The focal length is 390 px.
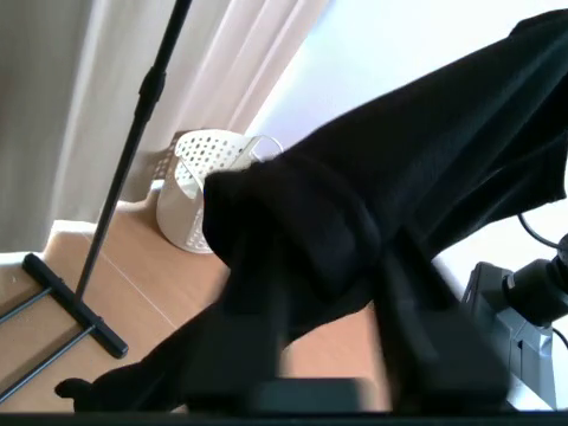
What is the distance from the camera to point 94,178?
108.1 centimetres

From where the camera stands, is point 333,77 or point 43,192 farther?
point 333,77

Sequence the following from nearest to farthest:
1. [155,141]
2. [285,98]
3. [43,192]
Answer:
[43,192] → [155,141] → [285,98]

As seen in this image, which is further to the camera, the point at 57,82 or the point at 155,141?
the point at 155,141

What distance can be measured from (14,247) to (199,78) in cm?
68.0

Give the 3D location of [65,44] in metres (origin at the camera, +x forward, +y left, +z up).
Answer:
(0.631, 0.355, 0.275)

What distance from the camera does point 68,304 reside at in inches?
42.60

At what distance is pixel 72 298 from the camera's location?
3.559ft

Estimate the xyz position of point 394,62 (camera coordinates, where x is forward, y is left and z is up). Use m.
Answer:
(1.340, -0.393, 0.534)

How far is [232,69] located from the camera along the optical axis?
3.986 feet

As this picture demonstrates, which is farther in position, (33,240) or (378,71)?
(378,71)

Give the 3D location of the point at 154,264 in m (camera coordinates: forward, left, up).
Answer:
(1.319, 0.440, -0.175)

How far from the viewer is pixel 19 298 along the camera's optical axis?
1.046 metres

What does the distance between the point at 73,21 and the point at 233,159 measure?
91.5cm

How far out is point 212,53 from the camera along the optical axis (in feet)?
3.518

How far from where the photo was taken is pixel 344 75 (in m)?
1.441

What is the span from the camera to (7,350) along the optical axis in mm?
968

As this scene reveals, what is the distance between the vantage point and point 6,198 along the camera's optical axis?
2.810ft

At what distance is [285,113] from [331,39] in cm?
34.9

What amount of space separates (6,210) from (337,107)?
1129 millimetres

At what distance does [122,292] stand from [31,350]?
276 millimetres

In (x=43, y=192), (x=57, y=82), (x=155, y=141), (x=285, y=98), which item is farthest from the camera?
(x=285, y=98)

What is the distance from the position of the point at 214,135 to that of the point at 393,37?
71.6 cm
